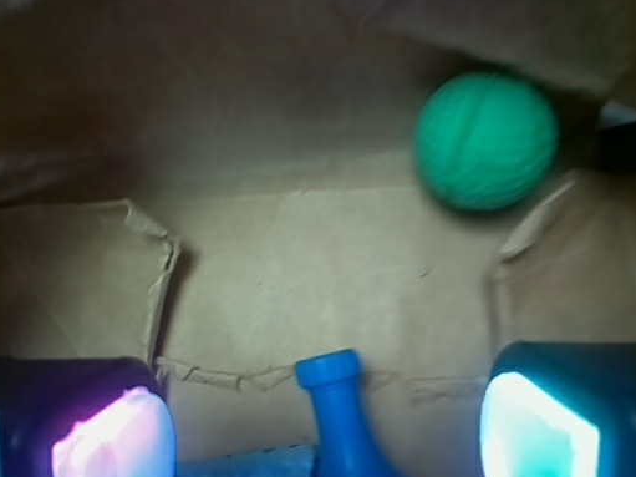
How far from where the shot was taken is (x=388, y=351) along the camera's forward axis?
0.415 ft

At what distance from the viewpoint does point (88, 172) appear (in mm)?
150

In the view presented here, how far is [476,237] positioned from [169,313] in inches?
4.11

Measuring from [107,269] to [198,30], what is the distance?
0.275 ft

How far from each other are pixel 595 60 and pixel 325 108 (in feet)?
0.27

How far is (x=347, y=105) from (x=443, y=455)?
0.12 meters

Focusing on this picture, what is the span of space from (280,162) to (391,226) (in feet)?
0.15

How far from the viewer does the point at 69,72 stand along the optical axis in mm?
114

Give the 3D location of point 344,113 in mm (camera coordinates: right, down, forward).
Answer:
(9, -43, 144)

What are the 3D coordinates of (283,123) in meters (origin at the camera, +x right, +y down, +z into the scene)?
(-0.012, -0.040, 0.145)

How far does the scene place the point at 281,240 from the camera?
0.14m

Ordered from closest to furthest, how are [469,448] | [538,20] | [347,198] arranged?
[538,20] → [469,448] → [347,198]

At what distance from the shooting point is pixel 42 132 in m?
0.13

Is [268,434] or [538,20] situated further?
[268,434]

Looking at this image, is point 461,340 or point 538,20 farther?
point 461,340

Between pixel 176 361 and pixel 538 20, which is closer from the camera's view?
pixel 538 20

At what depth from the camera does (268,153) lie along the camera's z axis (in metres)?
0.15

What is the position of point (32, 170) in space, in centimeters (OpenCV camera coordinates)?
(-10.7, -2.6, 14.7)

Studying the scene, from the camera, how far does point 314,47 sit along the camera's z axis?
12.6 cm

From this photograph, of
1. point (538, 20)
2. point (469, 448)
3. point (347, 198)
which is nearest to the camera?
point (538, 20)

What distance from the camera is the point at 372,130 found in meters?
0.14

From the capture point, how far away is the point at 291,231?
14.1cm

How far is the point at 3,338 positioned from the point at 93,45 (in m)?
0.11
